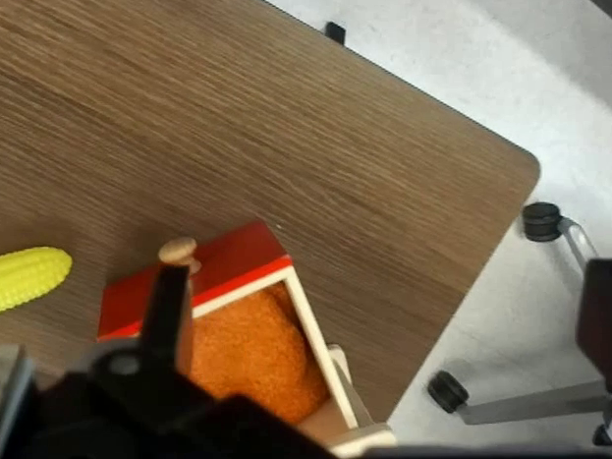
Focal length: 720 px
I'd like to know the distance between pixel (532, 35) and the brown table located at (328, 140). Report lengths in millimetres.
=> approximately 978 millimeters
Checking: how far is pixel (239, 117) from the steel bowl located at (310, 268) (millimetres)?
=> no steel bowl in this image
